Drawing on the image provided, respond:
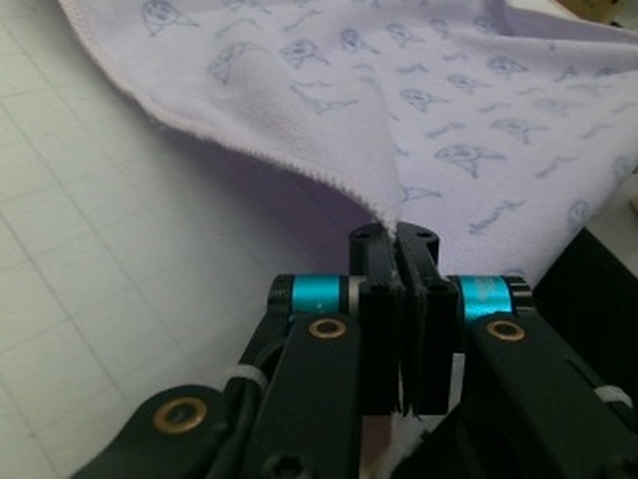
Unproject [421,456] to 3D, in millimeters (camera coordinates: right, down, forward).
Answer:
(30, 63, 124)

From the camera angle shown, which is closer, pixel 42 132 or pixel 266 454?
pixel 266 454

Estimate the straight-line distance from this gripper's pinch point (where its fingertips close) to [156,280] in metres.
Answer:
0.077

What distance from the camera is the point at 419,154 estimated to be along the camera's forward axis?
0.686 feet

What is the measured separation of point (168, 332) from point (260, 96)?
10.0 centimetres

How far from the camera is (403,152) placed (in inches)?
8.25

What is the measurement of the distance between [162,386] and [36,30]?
170 mm

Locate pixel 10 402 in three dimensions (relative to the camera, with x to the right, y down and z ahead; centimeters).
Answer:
(-7.8, 4.1, 11.4)

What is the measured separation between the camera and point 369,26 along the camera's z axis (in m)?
0.279

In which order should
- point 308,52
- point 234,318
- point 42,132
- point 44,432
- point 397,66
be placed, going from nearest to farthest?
1. point 44,432
2. point 234,318
3. point 42,132
4. point 308,52
5. point 397,66

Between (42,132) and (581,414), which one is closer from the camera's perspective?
(581,414)

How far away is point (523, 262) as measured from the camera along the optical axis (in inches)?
6.54

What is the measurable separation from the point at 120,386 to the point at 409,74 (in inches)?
8.93

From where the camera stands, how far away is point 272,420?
0.052m

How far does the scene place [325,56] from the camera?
24.7 cm

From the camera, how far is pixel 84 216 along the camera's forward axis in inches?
5.94

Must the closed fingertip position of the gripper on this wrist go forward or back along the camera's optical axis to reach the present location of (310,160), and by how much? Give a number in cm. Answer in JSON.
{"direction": "forward", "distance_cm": 4.1}

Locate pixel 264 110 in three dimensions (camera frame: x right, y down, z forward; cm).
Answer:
(-2.2, -5.1, 17.5)

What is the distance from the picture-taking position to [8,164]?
0.505 feet

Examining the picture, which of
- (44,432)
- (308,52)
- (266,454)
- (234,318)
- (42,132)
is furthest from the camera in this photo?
(308,52)

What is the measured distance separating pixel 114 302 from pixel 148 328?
0.53 inches

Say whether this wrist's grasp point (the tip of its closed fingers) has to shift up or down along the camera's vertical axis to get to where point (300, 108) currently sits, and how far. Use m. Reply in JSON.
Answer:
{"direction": "up", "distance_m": 0.061}

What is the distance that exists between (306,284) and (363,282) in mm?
12

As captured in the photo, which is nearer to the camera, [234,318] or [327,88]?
[234,318]

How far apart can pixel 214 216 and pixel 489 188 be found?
0.399 ft

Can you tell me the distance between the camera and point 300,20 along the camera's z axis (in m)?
0.254

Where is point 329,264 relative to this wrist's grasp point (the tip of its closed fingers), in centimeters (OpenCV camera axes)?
(-1.3, 0.2, 5.6)
